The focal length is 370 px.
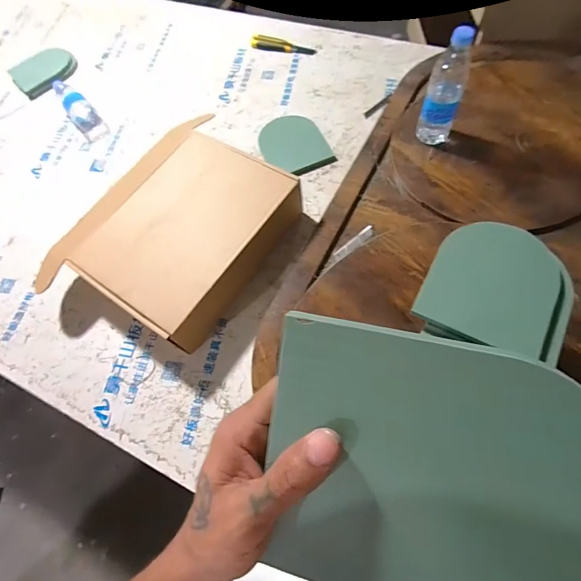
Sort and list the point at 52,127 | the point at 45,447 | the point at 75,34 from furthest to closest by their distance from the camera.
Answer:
the point at 45,447 > the point at 75,34 > the point at 52,127

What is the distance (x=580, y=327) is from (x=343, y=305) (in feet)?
1.324

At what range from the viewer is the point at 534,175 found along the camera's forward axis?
2.515 feet

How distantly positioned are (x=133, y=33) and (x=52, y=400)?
106.8cm

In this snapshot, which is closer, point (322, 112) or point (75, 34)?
point (322, 112)

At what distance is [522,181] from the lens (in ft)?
2.496

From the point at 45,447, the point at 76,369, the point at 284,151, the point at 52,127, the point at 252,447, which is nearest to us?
the point at 252,447

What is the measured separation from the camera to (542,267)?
46.7 centimetres

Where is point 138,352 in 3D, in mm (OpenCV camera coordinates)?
(-290, 119, 700)

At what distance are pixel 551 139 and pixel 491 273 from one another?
1.613ft

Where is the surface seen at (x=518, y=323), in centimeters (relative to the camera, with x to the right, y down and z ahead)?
(27.7, 4.0, 44.6)

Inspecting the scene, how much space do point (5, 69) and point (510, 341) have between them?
1.545 metres

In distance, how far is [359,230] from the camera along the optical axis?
744mm

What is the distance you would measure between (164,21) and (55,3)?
0.432m

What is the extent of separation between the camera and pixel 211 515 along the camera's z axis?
191mm

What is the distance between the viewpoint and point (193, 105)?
985 mm

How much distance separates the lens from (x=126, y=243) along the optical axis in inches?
26.54

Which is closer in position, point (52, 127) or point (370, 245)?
point (370, 245)

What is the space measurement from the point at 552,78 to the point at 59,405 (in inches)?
47.22

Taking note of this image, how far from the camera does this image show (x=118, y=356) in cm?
70.1

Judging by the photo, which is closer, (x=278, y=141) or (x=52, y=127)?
(x=278, y=141)

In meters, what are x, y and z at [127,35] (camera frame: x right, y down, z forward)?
(-0.491, -0.768, 1.105)

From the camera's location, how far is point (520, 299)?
1.494 feet
